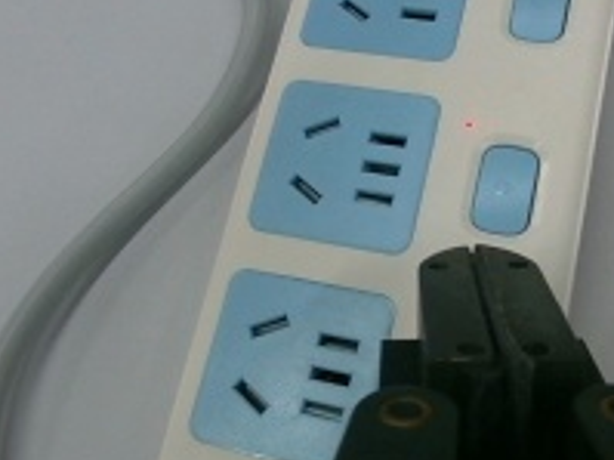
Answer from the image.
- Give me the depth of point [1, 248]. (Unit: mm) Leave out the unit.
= 194
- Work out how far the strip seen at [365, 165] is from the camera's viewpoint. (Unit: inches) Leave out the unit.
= 5.4
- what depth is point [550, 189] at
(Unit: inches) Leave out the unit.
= 4.9
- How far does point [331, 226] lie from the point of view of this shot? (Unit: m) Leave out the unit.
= 0.135
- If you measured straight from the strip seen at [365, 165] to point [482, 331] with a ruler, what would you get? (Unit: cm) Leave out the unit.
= 6.4
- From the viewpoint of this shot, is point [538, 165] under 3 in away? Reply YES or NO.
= NO
